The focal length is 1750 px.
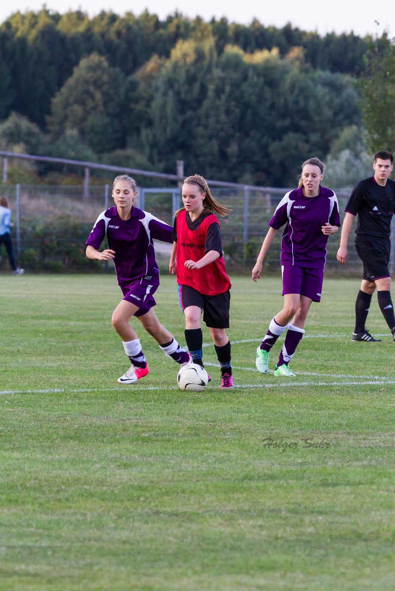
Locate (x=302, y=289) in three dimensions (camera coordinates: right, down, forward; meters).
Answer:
(0.89, -0.05, 14.95)

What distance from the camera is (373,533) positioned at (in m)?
6.36

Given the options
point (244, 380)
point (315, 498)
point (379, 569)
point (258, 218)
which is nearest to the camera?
point (379, 569)

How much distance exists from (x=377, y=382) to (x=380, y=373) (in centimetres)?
106

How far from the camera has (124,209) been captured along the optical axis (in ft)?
44.8

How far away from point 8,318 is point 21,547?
59.0 feet

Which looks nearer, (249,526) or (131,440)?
(249,526)

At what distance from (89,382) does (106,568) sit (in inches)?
316

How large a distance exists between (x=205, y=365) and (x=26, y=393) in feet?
12.3

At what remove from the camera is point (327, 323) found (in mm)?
24016

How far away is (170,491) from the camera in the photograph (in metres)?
7.46

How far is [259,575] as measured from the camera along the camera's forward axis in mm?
5535

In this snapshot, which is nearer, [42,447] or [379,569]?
[379,569]

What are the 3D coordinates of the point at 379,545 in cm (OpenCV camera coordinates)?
(63, 87, 609)

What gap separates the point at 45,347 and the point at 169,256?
118 ft

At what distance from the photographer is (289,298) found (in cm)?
1475

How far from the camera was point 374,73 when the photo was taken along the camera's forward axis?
59937 millimetres

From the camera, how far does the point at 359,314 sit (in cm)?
2002

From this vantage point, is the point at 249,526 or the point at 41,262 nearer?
the point at 249,526

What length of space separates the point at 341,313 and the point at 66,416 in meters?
16.7

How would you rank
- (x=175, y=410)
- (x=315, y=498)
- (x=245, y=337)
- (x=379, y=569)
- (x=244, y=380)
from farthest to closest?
(x=245, y=337) > (x=244, y=380) > (x=175, y=410) > (x=315, y=498) > (x=379, y=569)

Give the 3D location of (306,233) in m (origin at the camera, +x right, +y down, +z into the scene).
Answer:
(0.93, -0.53, 14.87)

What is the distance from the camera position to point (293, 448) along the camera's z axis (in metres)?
9.08
